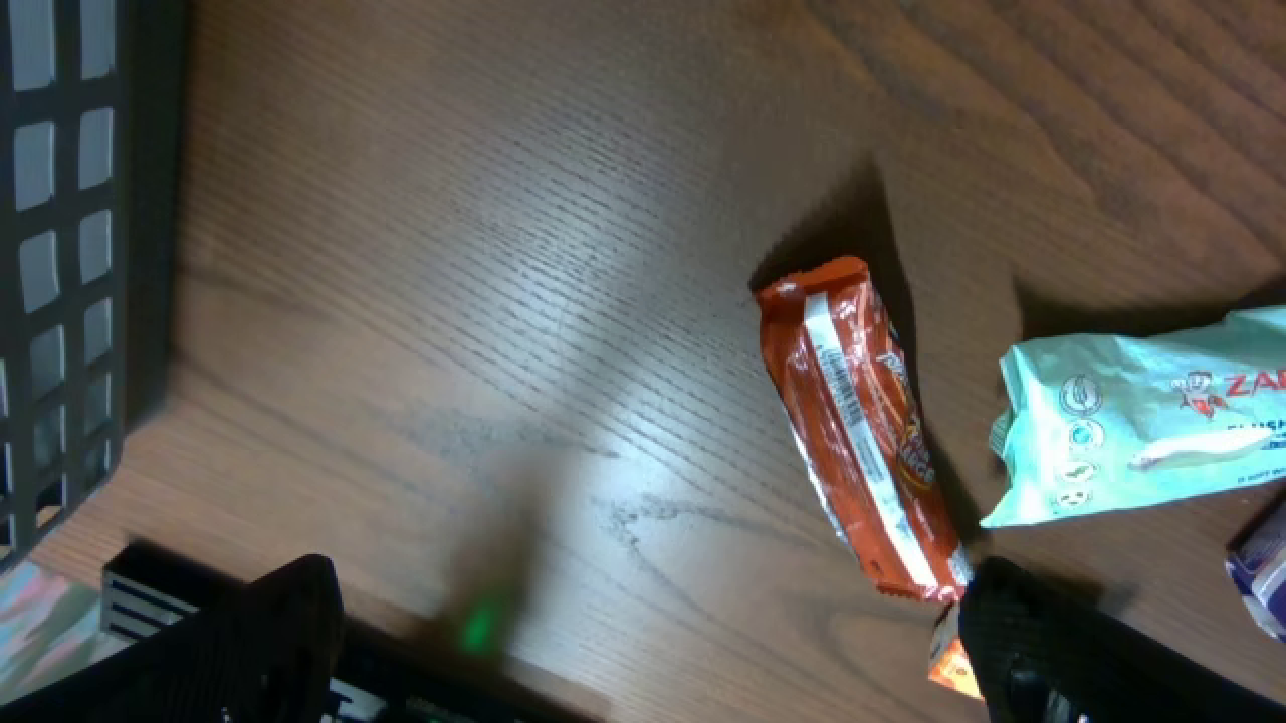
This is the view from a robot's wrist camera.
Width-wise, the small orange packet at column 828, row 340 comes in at 46 mm.
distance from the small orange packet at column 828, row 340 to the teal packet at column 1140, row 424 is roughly 104 mm
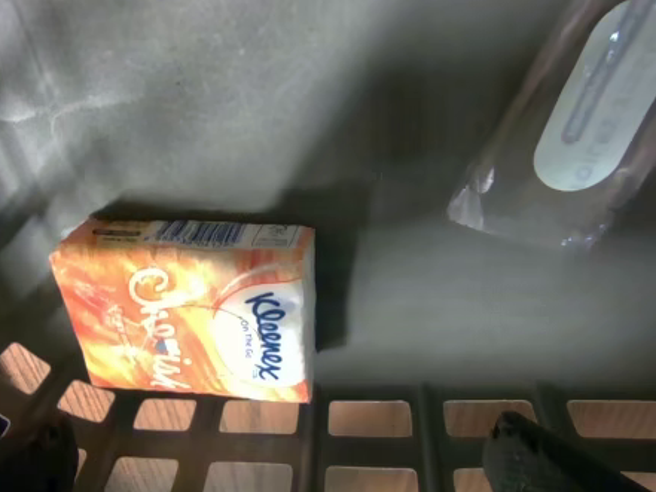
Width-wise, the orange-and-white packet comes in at 73 mm.
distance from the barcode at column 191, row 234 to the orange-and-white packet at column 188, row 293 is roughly 19 mm
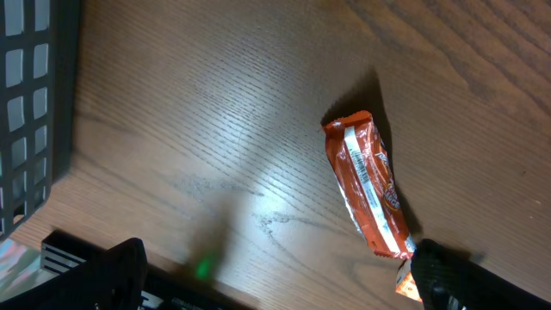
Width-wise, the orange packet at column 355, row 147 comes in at 47 mm.
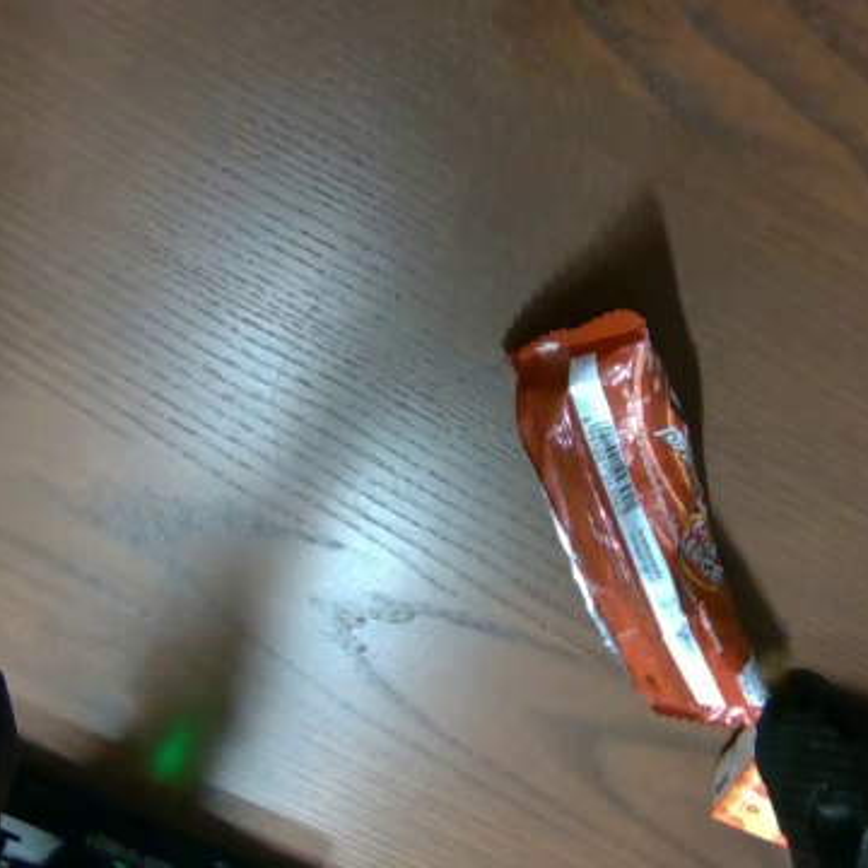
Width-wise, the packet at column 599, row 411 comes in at 46 mm.
